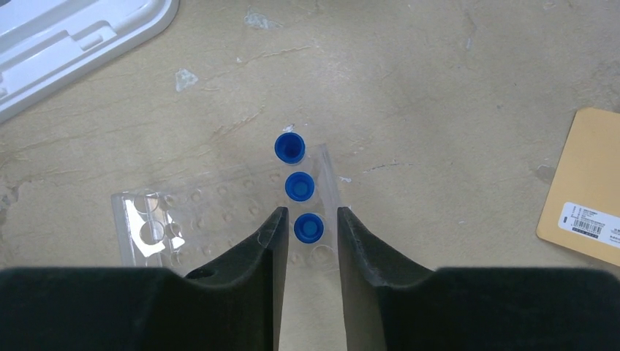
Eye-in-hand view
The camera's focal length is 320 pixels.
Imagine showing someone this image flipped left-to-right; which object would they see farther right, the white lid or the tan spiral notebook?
the white lid
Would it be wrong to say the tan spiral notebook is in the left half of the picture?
yes
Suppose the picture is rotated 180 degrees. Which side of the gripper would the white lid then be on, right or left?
right
